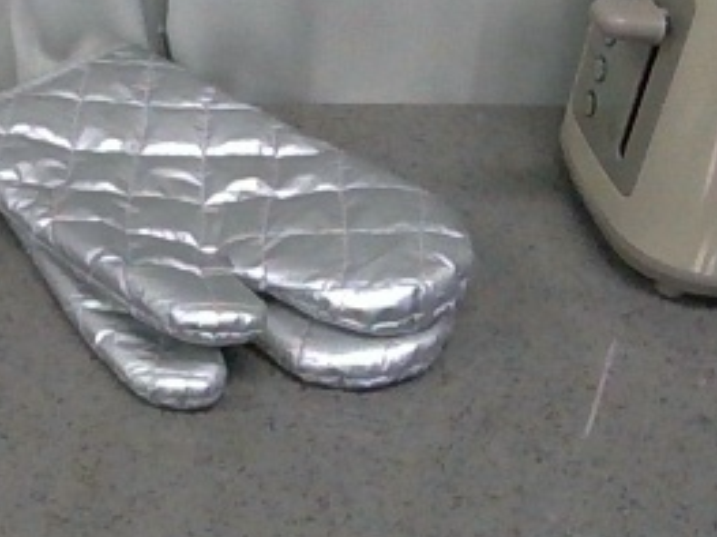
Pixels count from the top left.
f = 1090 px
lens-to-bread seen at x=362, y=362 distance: no bread in this image
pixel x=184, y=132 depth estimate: 577mm
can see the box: no
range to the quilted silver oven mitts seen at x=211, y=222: 529mm
